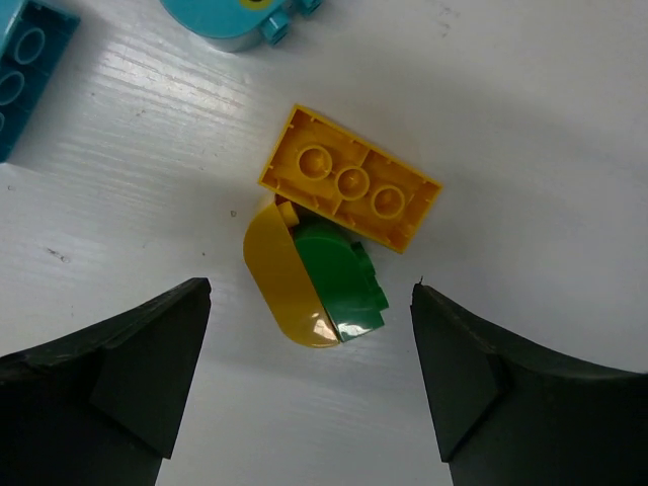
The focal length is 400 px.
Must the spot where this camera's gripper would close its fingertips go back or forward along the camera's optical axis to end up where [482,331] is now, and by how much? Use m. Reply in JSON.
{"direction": "back", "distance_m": 0.054}

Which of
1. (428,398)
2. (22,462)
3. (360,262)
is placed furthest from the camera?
(360,262)

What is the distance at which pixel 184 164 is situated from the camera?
163 mm

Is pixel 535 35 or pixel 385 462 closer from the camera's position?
pixel 535 35

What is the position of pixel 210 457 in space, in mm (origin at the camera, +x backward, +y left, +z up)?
(-212, 61, -113)

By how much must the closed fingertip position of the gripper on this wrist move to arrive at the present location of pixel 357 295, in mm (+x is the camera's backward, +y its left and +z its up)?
(-5, -19, -2)

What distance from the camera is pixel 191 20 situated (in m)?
0.120

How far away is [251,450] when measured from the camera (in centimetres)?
21.3

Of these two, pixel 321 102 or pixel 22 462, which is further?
pixel 321 102

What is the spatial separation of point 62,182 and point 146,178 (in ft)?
0.109

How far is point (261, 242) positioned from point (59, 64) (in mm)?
101

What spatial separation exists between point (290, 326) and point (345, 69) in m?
0.104

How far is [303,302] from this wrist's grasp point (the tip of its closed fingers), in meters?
0.006

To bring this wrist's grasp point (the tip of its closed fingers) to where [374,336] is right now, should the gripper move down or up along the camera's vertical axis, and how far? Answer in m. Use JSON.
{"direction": "down", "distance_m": 0.028}

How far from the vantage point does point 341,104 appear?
6.36 inches

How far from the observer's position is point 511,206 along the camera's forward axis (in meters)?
0.183

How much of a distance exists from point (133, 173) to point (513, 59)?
16.4cm

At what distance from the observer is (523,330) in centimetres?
20.6

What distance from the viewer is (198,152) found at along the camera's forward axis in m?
0.162

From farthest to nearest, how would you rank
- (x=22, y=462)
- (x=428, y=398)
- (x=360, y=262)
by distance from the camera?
(x=360, y=262)
(x=428, y=398)
(x=22, y=462)

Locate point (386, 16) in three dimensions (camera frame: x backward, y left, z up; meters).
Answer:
(-0.153, -0.024, 0.089)

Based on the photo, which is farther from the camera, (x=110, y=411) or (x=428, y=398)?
(x=428, y=398)

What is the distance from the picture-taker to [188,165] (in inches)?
6.41

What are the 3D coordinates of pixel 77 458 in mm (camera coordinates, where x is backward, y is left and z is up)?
(-75, 47, -40)

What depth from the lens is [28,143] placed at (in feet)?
0.505

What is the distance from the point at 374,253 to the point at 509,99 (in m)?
0.088

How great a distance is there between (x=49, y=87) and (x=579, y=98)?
216 mm
